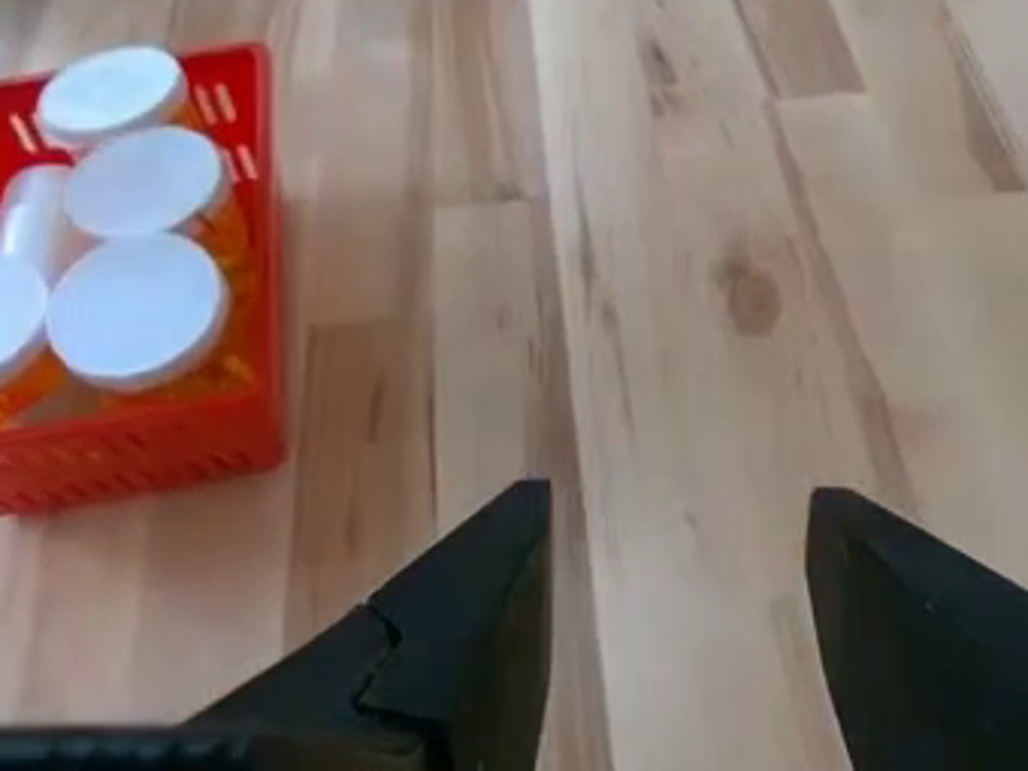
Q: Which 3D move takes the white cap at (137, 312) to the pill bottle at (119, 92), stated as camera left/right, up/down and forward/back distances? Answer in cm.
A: 3.2 cm left, then 7.3 cm up, then 5.4 cm forward
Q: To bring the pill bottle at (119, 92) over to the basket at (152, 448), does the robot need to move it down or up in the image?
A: Down
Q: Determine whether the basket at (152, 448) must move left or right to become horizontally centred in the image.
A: Right
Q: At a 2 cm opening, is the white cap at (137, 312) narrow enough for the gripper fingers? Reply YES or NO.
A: NO
